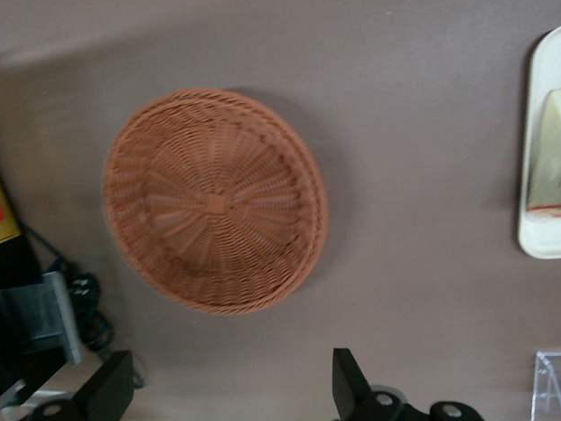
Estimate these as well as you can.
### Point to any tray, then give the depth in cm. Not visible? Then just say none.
533,240, 43.5cm

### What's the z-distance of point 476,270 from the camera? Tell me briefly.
46.2cm.

